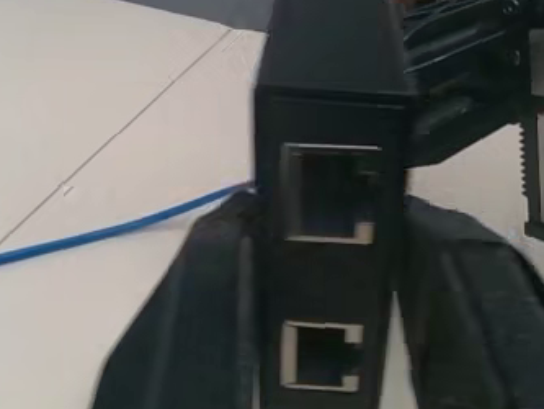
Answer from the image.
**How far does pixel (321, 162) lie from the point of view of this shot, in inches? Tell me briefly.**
In camera coordinates, pixel (321, 162) has a depth of 3 inches.

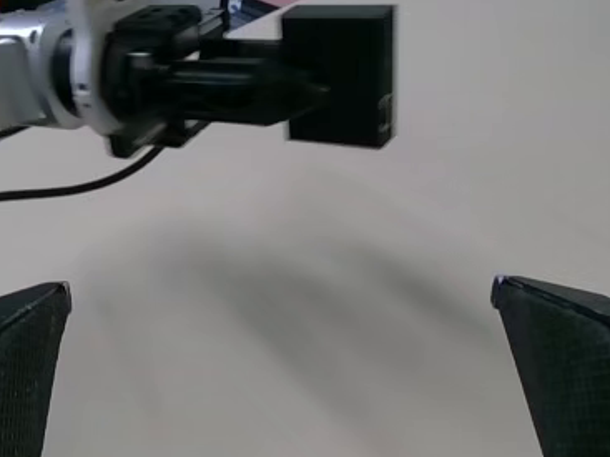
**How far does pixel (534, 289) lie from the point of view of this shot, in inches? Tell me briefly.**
In camera coordinates, pixel (534, 289) has a depth of 4 inches.

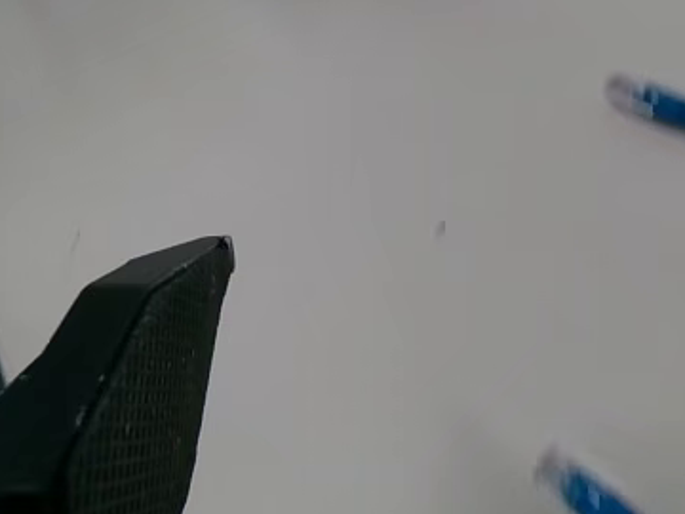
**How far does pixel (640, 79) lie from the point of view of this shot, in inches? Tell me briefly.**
In camera coordinates, pixel (640, 79) has a depth of 11 inches.

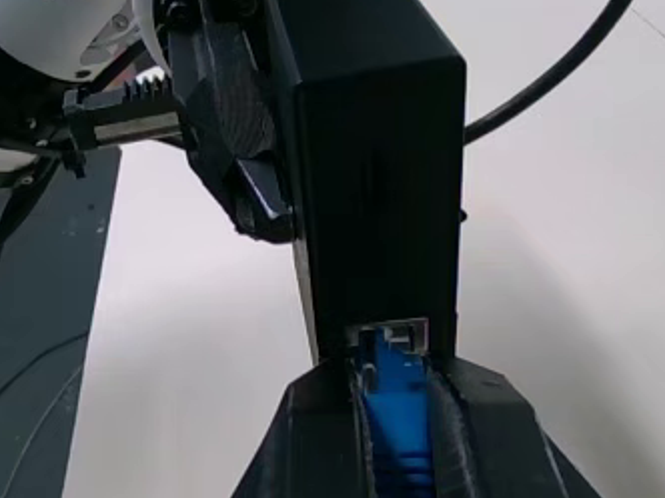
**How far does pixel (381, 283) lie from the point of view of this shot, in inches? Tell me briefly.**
In camera coordinates, pixel (381, 283) has a depth of 4 inches.

